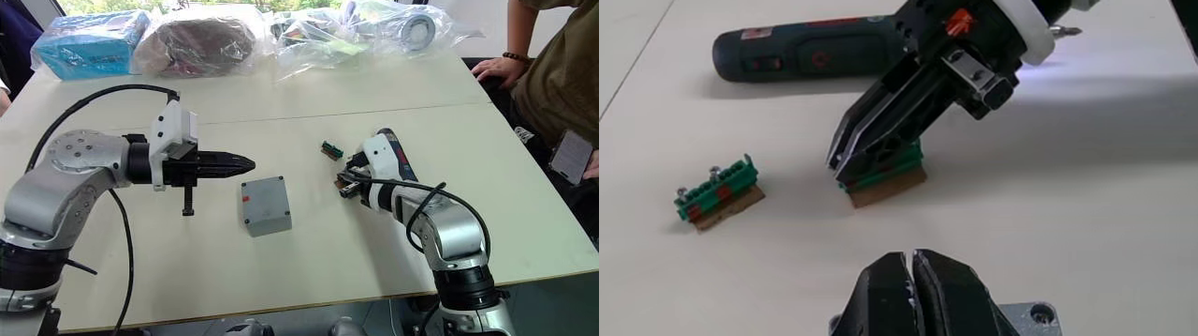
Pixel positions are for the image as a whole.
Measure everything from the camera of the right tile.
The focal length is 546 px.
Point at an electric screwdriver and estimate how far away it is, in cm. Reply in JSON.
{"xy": [827, 49], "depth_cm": 34.2}
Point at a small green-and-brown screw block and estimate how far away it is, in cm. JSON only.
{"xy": [882, 176], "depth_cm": 30.0}
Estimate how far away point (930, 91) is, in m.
0.261
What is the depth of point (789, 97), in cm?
36.7
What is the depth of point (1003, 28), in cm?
24.5
